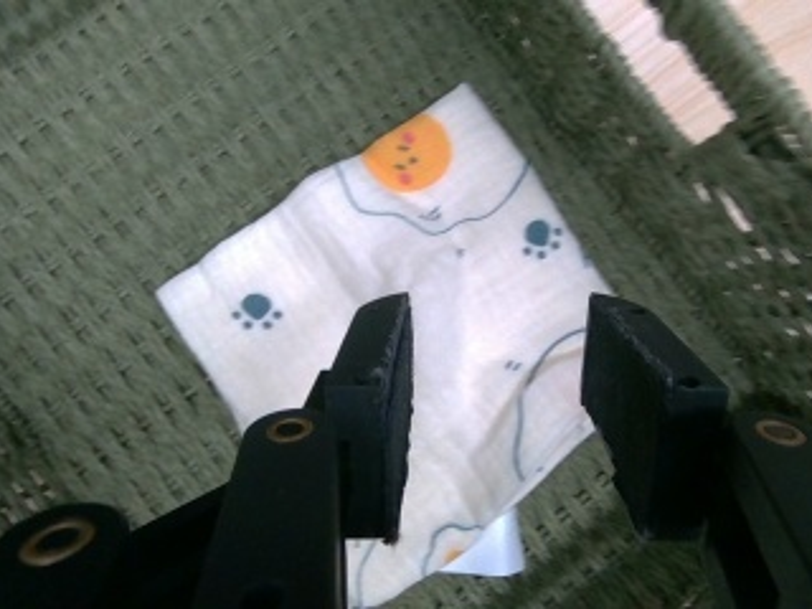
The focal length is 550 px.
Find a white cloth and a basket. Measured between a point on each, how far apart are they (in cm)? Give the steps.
White cloth: at (427, 222), depth ≈ 21.7 cm
Basket: at (125, 120), depth ≈ 23.1 cm
Gap in the image plane ≈ 13.6 cm
Depth gap = 23.1 − 21.7 = 1.4 cm
Straight-line distance = √(gap in the image plane² + depth gap²) = √(13.6² + 1.4²) = 13.7 cm
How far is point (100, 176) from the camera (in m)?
0.231
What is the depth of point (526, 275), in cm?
21.8
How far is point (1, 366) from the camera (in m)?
0.225
